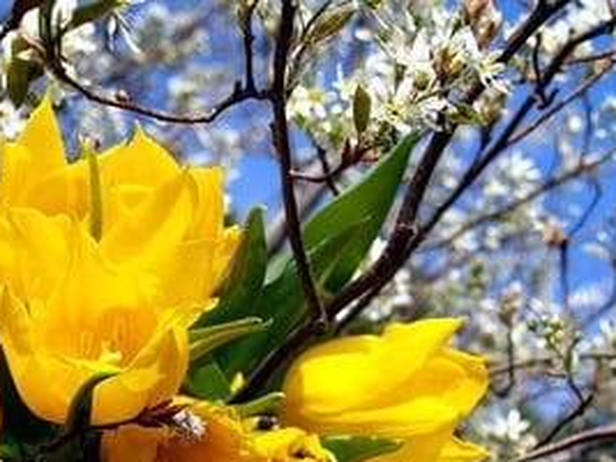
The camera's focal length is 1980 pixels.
Operator: the depth at the green leaf at [324, 255]? Round it.
Robot: The green leaf at [324, 255] sits about 70 cm away.
Operator: From where this photo was taken, how far away is the bouquet of yellow tulips? Round it.
Robot: About 62 cm from the camera.
Operator: Estimate the true distance between the green leaf at [324, 255] and the bouquet of yellow tulips at [123, 446]. Round it.
Robot: It's about 12 cm.
